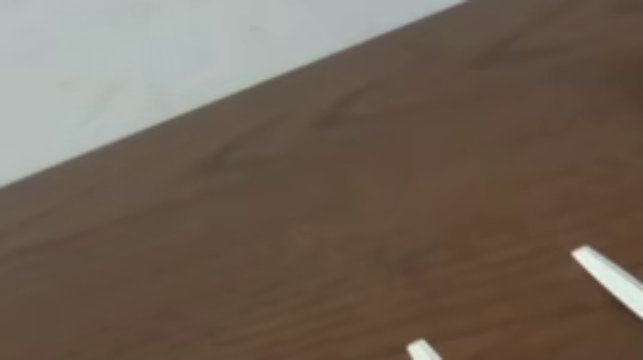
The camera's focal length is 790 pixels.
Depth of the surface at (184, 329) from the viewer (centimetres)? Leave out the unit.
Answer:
39.1
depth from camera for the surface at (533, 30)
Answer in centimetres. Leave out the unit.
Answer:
54.2
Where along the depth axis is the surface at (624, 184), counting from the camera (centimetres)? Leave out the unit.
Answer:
38.4
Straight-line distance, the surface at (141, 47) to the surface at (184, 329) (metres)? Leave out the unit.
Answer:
0.256
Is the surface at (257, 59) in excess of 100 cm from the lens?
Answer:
No
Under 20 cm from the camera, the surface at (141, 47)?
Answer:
No
